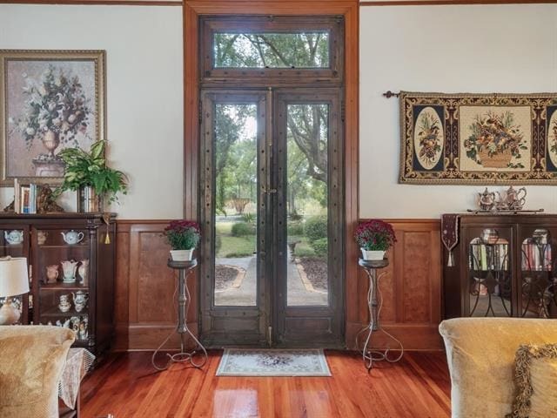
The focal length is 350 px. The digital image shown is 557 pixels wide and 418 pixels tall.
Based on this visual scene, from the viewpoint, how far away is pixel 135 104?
3301 millimetres

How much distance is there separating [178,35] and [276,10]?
94cm

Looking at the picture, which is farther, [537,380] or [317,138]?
[317,138]

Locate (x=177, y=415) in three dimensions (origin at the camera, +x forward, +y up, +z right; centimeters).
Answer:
(225, -133, -64)

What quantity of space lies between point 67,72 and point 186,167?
1433 millimetres

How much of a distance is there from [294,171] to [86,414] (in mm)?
2458

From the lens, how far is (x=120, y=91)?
3.30 meters

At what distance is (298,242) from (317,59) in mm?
1768

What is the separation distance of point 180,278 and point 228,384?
36.2 inches

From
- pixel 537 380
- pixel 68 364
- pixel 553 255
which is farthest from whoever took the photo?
pixel 553 255

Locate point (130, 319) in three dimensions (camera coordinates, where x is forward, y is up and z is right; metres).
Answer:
(3.29, -1.03, -1.39)

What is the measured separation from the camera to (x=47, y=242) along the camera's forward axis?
2961mm

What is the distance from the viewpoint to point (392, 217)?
10.9ft

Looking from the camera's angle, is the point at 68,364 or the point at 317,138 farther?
the point at 317,138

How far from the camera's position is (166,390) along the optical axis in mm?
2564

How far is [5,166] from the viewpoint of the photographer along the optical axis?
3270 millimetres

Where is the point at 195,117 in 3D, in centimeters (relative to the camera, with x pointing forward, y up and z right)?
(330, 86, -78)

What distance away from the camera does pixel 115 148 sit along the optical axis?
330 centimetres

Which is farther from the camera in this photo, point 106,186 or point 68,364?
point 106,186

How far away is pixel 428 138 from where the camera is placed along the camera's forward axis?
331 centimetres

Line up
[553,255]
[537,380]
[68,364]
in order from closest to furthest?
[537,380], [68,364], [553,255]

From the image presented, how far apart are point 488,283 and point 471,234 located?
0.44m

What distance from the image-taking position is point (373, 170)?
10.9 feet
